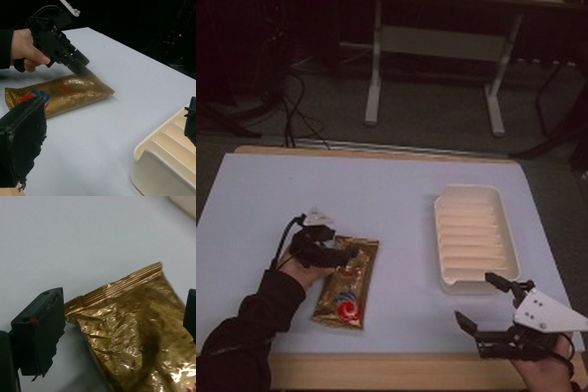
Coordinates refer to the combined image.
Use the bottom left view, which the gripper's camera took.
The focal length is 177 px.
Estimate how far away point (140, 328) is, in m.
0.097
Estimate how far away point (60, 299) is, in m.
0.090
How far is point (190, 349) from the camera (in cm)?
9.4
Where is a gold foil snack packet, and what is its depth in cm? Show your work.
Position in the image: (140, 331)
Endpoints: (106, 380), (184, 328)
Size in pixels = sqrt((184 - 106)^2 + (380 - 328)^2) = 94 px
Physical size: about 5.3 cm
Depth = focal length * physical size / size in pixels = 177 * 5.3 / 94 = 10.0 cm
